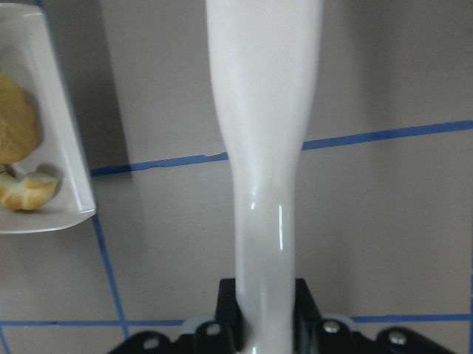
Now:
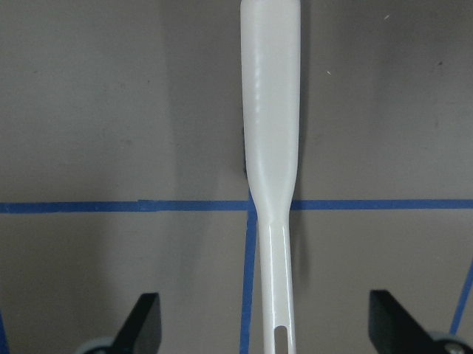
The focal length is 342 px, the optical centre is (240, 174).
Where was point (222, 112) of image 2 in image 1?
[444, 255]
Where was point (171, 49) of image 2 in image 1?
[405, 221]
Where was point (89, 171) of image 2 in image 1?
[350, 296]
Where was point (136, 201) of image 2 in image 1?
[382, 314]
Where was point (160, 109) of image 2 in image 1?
[398, 257]
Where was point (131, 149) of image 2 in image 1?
[379, 282]
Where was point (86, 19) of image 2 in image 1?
[350, 211]
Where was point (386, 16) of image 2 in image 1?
out of view
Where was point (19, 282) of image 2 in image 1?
out of view
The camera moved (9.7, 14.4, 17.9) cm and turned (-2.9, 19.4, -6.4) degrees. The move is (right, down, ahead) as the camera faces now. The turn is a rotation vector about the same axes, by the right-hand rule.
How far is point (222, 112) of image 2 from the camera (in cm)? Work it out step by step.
Match in image 1: (444, 255)
Lens distortion: small
With the camera's turn undone = (444, 255) rotated by (2.9, -19.4, 6.4) degrees = (300, 242)
Parallax in y = 242 - 112 = 130 px
Pixels from centre = 242 - 174 = 68 px
Depth = (focal length · move down - pixels from centre · move ahead) / parallax = (342 · 14.4 - 68 · 17.9) / 130 = (4924.8 - 1217.2) / 130 = 3707.6 / 130 = 28.5 cm
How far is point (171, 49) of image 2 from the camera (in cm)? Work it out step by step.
Match in image 1: (405, 221)
Lens distortion: small
With the camera's turn undone = (405, 221) rotated by (2.9, -19.4, 6.4) degrees = (273, 210)
Parallax in y = 210 - 49 = 161 px
Pixels from centre = 210 - 174 = 36 px
Depth = (focal length · move down - pixels from centre · move ahead) / parallax = (342 · 14.4 - 36 · 17.9) / 161 = (4924.8 - 644.4) / 161 = 4280.4 / 161 = 26.6 cm
